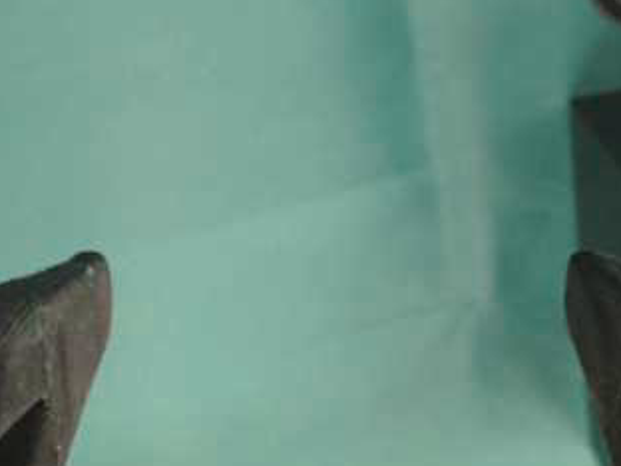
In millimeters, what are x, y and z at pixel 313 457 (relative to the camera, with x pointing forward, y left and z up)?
(452, -1, -80)

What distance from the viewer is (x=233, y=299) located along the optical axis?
417 millimetres

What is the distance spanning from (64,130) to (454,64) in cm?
12.1

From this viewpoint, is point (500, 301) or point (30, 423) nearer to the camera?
point (30, 423)

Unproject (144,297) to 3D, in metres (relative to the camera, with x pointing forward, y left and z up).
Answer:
(0.412, 0.054, -0.021)

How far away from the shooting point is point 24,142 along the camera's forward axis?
15.07 inches

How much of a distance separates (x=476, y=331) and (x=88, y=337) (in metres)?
0.29

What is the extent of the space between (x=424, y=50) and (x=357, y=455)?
15.2 cm

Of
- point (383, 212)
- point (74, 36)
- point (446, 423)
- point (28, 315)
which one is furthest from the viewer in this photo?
point (446, 423)

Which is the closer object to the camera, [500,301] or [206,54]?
[206,54]

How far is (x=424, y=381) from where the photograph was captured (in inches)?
17.45

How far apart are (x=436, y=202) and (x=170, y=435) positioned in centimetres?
12.3

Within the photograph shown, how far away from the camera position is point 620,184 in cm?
36.4

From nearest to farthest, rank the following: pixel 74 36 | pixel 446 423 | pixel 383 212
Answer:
1. pixel 74 36
2. pixel 383 212
3. pixel 446 423

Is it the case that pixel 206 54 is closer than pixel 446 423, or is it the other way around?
pixel 206 54

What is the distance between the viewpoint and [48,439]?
5.71 inches

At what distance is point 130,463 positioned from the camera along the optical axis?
44.2cm

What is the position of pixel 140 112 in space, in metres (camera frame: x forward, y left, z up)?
(0.383, 0.051, 0.036)

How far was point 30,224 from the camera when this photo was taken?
15.56 inches

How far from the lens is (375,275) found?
42.1 centimetres

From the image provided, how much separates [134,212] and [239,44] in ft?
0.21

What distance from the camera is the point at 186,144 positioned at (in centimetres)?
39.0

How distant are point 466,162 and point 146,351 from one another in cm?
12.3
